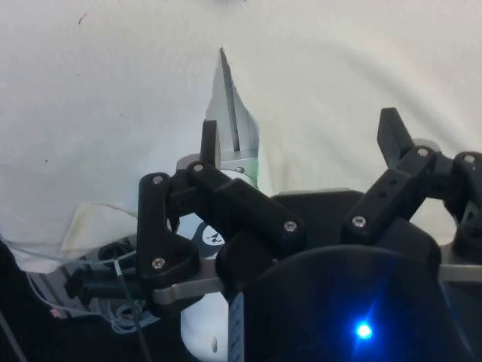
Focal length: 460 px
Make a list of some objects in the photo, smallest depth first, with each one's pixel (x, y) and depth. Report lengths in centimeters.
- white cloth: [96, 98]; 56.8 cm
- white cloth: [316, 78]; 57.4 cm

